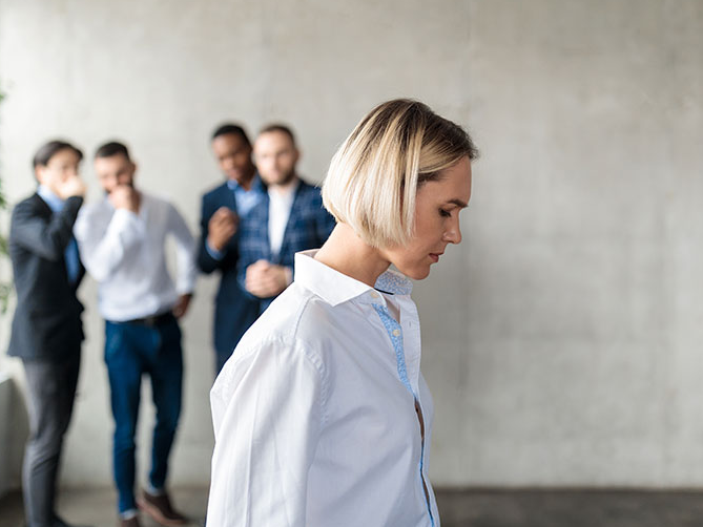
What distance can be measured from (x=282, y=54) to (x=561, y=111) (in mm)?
1445

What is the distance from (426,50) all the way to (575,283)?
55.8 inches

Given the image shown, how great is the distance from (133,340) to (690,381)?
110 inches

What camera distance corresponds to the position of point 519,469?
4.25 m

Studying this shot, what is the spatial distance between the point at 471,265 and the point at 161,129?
5.62ft

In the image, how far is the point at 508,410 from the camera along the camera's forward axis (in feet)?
13.9

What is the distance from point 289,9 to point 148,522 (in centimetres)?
257

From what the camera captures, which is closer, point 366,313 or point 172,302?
point 366,313

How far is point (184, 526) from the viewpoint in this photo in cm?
374

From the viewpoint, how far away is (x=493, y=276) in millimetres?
4227

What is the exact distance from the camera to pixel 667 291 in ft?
13.8

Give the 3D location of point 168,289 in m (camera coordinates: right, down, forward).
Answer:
(-0.81, 0.12, 3.69)

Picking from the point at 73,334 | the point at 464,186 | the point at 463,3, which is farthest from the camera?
the point at 463,3

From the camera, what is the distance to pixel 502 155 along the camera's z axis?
4191 mm

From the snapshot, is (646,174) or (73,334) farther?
(646,174)

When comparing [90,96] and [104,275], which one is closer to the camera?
[104,275]

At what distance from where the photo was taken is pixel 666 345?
422 cm

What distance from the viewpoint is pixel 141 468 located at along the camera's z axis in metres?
4.29

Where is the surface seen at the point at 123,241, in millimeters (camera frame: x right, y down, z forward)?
(-951, -89, 3470)

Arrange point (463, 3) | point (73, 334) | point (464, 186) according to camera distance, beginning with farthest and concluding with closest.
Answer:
1. point (463, 3)
2. point (73, 334)
3. point (464, 186)

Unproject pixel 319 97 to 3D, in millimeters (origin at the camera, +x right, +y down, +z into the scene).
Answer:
(-157, -836, 4154)

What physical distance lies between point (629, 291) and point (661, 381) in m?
0.50

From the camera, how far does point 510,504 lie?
402 cm
